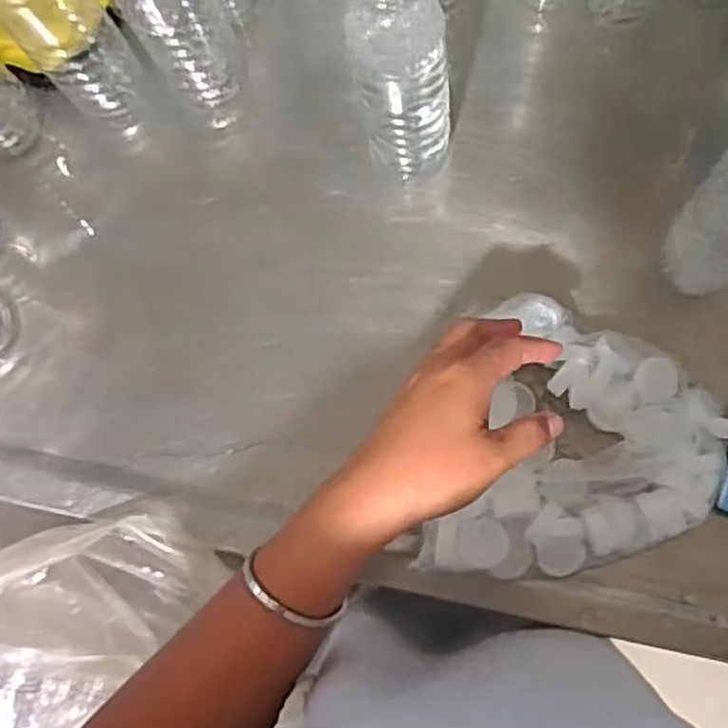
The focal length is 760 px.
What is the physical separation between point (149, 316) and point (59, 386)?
0.258 ft

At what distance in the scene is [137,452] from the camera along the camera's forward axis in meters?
0.54

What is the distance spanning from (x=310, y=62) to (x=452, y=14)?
0.12 meters

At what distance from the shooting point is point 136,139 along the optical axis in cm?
62.1

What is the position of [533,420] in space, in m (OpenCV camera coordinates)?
(0.088, 0.030, 0.378)

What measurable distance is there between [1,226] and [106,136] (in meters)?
0.10

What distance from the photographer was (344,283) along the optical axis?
0.56 metres

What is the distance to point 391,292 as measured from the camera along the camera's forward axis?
54.9 centimetres

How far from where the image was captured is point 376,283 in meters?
0.56

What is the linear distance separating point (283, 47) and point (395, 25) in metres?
0.24

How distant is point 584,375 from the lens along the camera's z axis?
1.591 feet

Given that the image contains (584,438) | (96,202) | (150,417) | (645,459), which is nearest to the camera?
(645,459)

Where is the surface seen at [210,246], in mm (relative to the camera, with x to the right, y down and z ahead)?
(-109, -84, 593)

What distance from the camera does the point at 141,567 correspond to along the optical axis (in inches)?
21.66

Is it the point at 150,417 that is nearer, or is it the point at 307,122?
the point at 150,417

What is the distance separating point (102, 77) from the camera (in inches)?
23.04

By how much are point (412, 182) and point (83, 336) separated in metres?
0.26

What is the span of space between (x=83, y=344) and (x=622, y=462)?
38.4cm

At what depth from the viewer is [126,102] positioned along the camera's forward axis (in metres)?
0.60

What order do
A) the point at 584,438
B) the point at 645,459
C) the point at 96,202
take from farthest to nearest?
1. the point at 96,202
2. the point at 584,438
3. the point at 645,459

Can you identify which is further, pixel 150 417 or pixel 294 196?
pixel 294 196

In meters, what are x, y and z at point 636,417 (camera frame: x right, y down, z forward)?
(0.181, 0.036, 0.478)

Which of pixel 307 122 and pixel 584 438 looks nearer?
pixel 584 438
